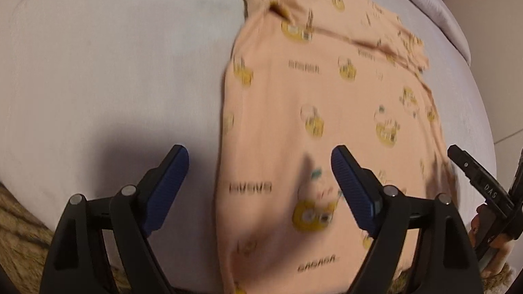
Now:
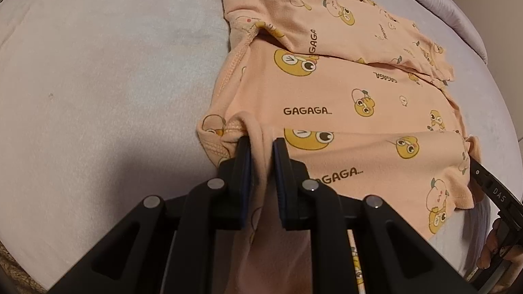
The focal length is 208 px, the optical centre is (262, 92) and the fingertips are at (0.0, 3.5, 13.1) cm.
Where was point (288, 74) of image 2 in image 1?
[290, 40]
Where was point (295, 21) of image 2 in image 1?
[297, 2]
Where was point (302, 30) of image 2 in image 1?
[302, 9]
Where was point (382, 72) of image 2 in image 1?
[363, 49]
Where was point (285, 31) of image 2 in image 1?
[289, 9]
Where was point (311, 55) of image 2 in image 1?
[308, 29]
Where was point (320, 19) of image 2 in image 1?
[316, 3]
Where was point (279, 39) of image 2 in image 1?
[284, 15]
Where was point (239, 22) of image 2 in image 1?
out of view
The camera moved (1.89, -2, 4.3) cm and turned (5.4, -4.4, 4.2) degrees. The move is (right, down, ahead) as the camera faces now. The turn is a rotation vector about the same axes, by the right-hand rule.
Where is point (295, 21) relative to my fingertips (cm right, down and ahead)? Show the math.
Match in image 1: (297, 2)
Lens distortion: too large to triangulate
Depth by eye ~ 16.1 cm
Right of the camera ~ 2.7 cm
Down from the camera ~ -5.8 cm
From the fingertips = (right, down, depth) - fingertips = (2.7, -5.8, 16.1) - (0.0, 3.5, 13.1) = (2.7, -9.3, 3.0) cm
Between the fingers? no
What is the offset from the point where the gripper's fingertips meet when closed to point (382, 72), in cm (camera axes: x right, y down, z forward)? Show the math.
Match in image 1: (363, 49)
Lens distortion: too large to triangulate
Depth by eye ~ 18.1 cm
Right of the camera ~ 11.9 cm
Down from the camera ~ -1.9 cm
From the fingertips = (right, down, depth) - fingertips = (11.9, -1.9, 18.1) - (0.0, 3.5, 13.1) = (11.9, -5.4, 5.0) cm
Between the fingers? no
